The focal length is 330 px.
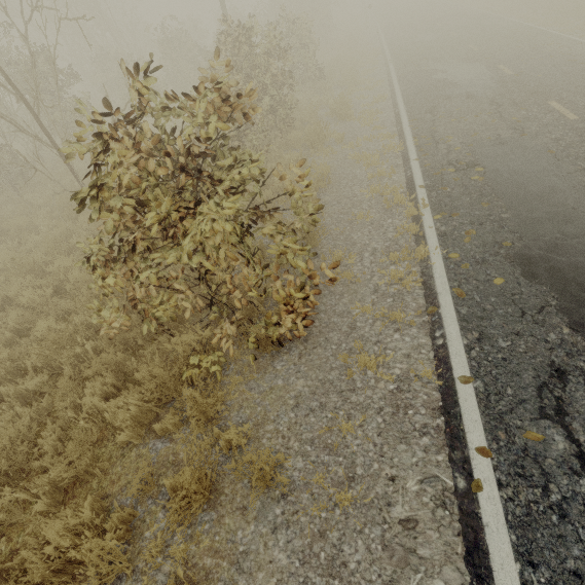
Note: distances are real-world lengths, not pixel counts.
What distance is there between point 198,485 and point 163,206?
2740 millimetres

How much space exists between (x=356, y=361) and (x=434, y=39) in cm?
2232

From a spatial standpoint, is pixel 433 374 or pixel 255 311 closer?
pixel 433 374

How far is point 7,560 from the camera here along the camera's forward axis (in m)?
3.35

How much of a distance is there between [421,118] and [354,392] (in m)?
9.42

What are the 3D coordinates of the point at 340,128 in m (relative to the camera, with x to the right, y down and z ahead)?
(1.64, -5.56, 11.39)

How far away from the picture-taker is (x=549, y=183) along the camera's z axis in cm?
614

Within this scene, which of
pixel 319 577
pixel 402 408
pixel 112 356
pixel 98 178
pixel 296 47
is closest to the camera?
pixel 319 577

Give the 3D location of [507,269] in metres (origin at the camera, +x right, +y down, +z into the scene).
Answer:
(3.06, -0.31, 4.75)

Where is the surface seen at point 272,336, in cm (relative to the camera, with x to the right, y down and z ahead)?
(-26, 59, 431)

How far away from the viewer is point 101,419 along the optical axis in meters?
4.47

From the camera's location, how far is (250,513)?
10.3 feet

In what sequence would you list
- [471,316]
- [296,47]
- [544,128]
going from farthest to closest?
[296,47], [544,128], [471,316]

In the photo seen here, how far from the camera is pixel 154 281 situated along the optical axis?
3258mm

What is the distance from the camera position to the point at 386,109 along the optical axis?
11.9 meters

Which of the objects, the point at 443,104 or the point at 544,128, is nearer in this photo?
the point at 544,128

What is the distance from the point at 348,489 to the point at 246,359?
83.2 inches

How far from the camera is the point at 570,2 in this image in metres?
20.1

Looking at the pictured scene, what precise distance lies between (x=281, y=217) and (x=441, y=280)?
340 centimetres

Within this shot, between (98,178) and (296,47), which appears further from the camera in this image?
(296,47)

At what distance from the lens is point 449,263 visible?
5120 mm

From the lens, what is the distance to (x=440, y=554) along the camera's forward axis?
8.74ft

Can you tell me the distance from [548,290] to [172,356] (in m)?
5.36
